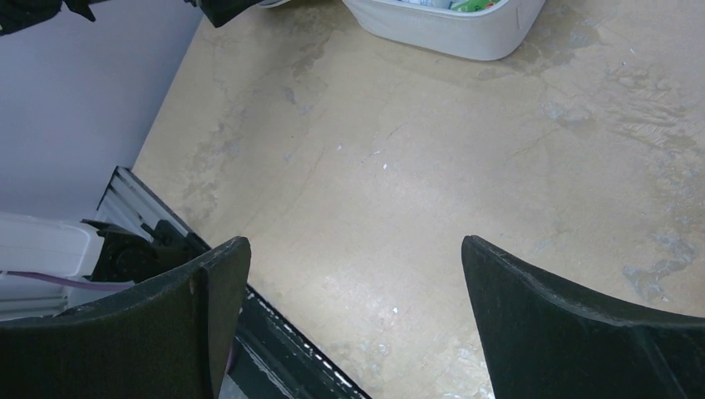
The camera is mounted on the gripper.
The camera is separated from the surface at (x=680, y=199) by 11.7 inches.
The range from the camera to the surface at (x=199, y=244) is 22.1 inches.
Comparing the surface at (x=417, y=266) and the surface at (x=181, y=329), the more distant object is the surface at (x=417, y=266).
